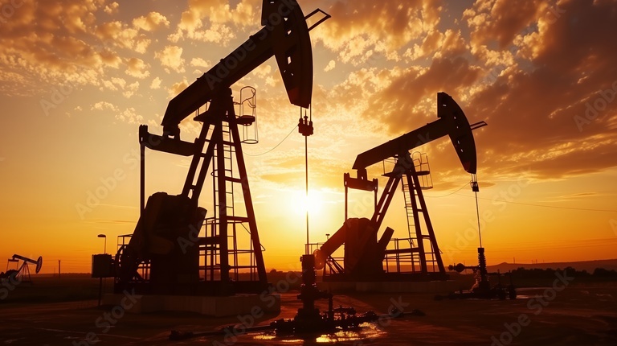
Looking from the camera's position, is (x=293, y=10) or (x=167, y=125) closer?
(x=293, y=10)

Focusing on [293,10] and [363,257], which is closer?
[293,10]

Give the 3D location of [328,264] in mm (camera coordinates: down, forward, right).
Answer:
(5094, 26131, 1136)

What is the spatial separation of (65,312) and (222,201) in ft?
24.8

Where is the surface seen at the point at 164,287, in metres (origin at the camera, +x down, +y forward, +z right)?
(3.69, 14.97, -4.67)

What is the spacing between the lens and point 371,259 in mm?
24776

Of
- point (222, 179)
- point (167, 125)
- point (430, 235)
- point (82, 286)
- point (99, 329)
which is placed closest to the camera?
point (99, 329)

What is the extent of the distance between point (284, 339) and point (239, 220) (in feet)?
17.2

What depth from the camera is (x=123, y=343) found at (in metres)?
8.67

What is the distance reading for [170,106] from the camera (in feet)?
53.3

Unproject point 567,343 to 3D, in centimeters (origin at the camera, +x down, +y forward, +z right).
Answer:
(299, 836, 457)

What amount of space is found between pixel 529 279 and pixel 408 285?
75.2 ft

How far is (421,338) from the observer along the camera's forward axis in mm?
8871

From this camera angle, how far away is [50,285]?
53192 millimetres

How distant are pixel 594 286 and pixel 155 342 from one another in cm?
2748

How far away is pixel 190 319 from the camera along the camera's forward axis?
12414 mm

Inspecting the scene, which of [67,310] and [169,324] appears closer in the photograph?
[169,324]

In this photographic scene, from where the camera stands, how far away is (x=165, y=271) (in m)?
15.3

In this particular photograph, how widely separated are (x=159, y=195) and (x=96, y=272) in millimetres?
4154

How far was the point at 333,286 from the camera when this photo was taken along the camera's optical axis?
25273mm

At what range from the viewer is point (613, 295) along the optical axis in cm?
1889

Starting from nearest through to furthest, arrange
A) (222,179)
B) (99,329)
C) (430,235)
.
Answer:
(99,329), (222,179), (430,235)

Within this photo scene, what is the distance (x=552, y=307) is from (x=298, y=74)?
10.5 metres
